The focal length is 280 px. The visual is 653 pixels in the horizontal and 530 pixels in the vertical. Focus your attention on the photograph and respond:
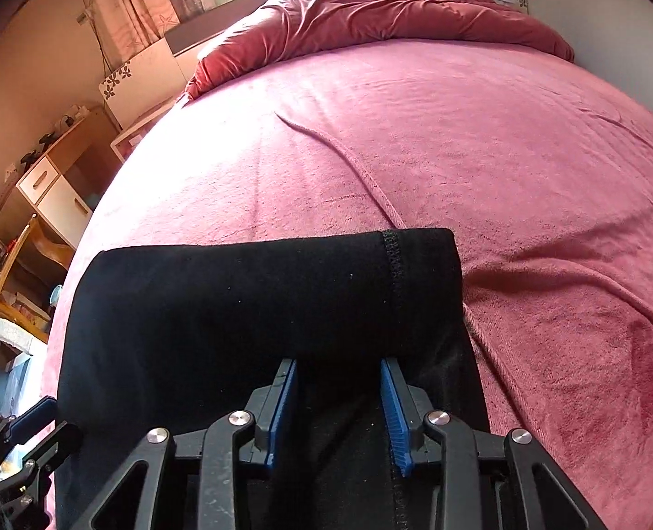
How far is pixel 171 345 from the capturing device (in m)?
0.113

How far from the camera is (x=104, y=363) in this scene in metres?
0.120

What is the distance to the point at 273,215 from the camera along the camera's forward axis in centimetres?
23.8

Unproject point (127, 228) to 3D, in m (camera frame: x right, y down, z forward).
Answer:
(-0.285, -0.060, 0.330)

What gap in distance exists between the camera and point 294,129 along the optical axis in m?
0.341

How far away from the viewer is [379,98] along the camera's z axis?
35.8 cm

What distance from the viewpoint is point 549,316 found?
0.443 ft

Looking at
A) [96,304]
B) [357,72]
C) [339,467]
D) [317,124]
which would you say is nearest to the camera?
[339,467]

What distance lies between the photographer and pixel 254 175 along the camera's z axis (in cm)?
29.2

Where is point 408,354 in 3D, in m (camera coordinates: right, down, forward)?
(0.035, 0.037, 0.111)

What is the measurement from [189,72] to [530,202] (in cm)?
183.4

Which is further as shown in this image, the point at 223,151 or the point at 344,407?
the point at 223,151

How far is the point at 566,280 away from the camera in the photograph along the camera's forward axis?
14.3 centimetres

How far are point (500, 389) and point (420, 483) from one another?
96 millimetres

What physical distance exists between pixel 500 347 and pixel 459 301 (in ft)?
0.174

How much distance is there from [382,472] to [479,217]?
17.9 centimetres

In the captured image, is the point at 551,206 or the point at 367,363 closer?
the point at 367,363

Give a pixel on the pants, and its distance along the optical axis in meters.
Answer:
(259, 301), 0.110 meters
